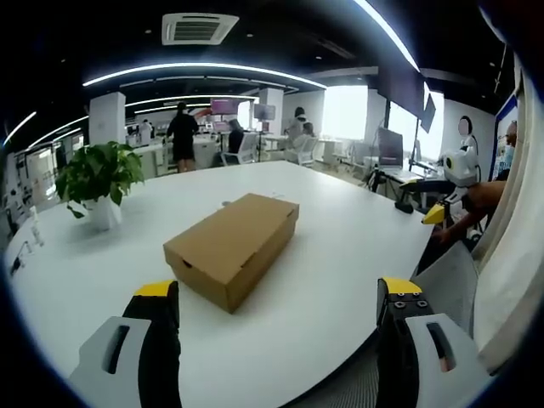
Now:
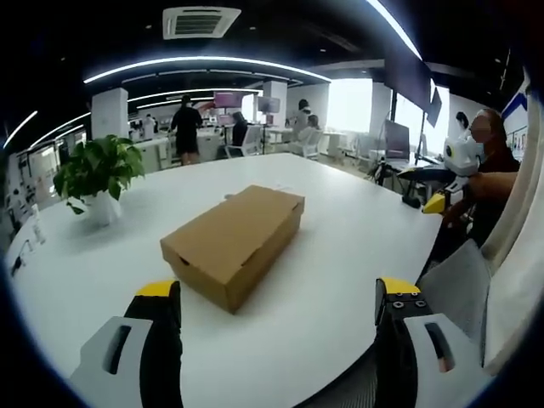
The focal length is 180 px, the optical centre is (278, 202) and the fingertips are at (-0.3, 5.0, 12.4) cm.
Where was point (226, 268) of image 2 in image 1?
[227, 269]
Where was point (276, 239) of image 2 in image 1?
[273, 243]
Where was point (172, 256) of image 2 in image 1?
[175, 259]
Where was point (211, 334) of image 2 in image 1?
[210, 333]
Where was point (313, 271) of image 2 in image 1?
[308, 273]
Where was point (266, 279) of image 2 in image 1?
[264, 280]
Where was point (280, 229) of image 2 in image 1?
[276, 234]
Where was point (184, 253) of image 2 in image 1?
[187, 257]
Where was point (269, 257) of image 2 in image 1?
[267, 260]
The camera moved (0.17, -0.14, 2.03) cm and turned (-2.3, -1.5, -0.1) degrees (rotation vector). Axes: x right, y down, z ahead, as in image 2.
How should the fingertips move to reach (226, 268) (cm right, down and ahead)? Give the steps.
In image 1: (227, 269)
Lens distortion: small
Without the rotation = (227, 269) rotated by (2.3, 1.5, 0.1) degrees = (233, 260)
Disparity in y = 260 - 268 = -8 px, too small to triangulate
Depth by eye ≈ 22.4 cm
Right of the camera ≈ -7.0 cm
Down from the camera ≈ 8.8 cm
From the fingertips = (right, down, depth) - fingertips = (-7.0, 8.8, 22.4) - (-0.3, 5.0, 12.4) = (-6.7, 3.8, 10.0) cm
Is that point where the fingertips would close? no
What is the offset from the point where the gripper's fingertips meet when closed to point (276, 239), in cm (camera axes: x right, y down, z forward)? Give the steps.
In image 1: (273, 243)
Lens distortion: small
Without the rotation = (273, 243) rotated by (2.3, 1.5, 0.1) degrees = (278, 235)
Disparity in y = 235 - 239 = -4 px, too small to triangulate
Depth by eye ≈ 32.9 cm
Right of the camera = (x - centre x) · depth / focal length = (276 - 278) · 32.9 / 180 = -0.4 cm
Down from the camera = (y - centre y) · depth / focal length = (239 - 202) · 32.9 / 180 = 6.8 cm
From the fingertips = (right, down, depth) - fingertips = (-0.4, 6.8, 32.9) - (-0.3, 5.0, 12.4) = (-0.1, 1.8, 20.5) cm
Is that point where the fingertips would close? no
